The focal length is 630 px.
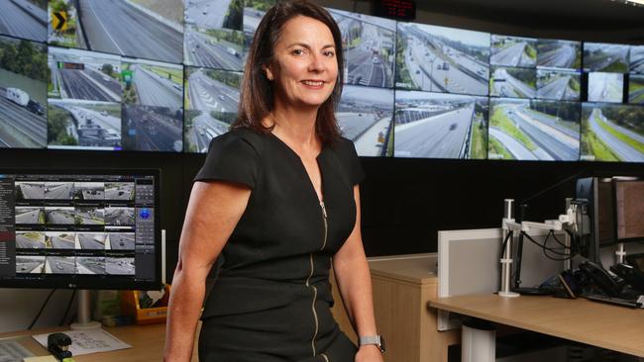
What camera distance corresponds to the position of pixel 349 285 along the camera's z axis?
1.52 m

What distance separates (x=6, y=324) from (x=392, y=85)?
102 inches

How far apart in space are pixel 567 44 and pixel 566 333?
3.28 meters

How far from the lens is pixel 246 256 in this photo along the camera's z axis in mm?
1242

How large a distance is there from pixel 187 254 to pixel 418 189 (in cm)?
310

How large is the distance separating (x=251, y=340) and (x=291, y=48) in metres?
0.59

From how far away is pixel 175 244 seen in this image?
3135mm

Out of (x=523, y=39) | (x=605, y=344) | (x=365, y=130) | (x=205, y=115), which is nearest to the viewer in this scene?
(x=605, y=344)

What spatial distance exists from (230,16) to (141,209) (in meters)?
1.51

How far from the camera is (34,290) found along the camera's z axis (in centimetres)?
210

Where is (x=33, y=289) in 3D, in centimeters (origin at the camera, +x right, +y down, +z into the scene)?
(-94, 35, 206)

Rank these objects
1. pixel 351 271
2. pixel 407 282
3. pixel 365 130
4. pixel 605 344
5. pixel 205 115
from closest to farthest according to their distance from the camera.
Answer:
1. pixel 351 271
2. pixel 605 344
3. pixel 407 282
4. pixel 205 115
5. pixel 365 130

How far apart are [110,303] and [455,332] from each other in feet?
4.43

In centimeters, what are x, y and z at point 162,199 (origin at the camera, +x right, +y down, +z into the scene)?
(-78, 9, 307)

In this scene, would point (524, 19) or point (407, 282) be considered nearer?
point (407, 282)

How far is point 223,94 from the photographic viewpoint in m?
3.17

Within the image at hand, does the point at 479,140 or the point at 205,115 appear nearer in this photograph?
the point at 205,115

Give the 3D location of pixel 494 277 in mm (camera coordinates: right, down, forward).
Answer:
(727, 406, 2650)

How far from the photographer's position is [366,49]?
3762 millimetres

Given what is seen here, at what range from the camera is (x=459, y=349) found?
2955mm

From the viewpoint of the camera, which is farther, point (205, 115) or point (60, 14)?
point (205, 115)

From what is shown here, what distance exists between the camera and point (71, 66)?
2.65 metres

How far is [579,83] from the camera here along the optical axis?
472cm
